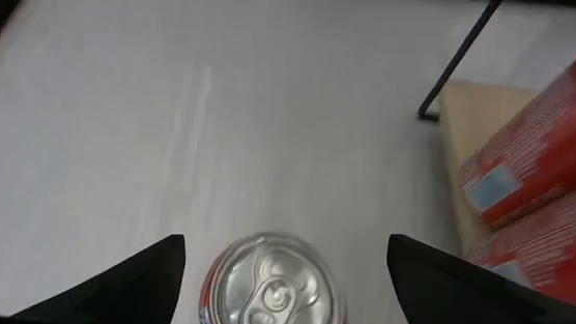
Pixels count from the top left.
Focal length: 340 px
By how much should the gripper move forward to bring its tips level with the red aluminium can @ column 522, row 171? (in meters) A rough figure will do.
Estimated 0.09 meters.

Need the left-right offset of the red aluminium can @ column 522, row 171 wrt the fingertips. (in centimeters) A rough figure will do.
About 15 centimeters to the right, I think.

